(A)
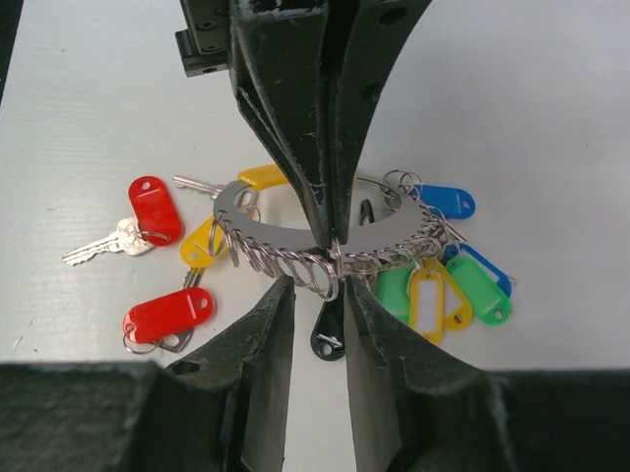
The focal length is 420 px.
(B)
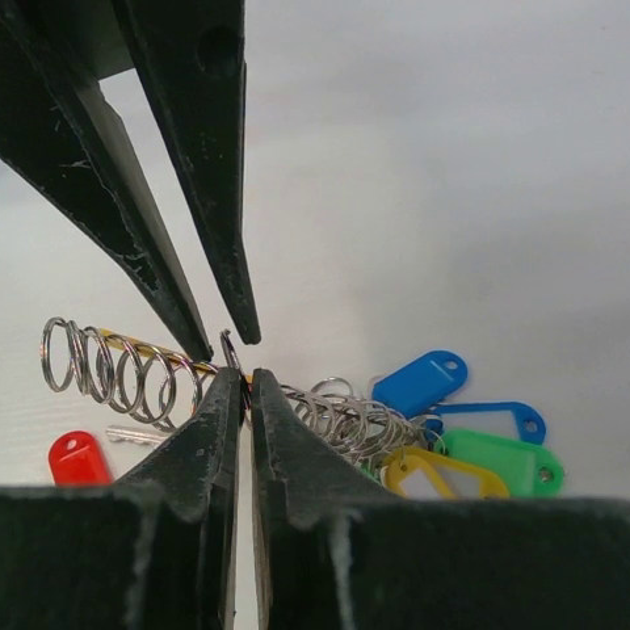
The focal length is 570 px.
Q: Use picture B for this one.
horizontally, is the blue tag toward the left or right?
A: Right.
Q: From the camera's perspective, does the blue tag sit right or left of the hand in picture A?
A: Right.
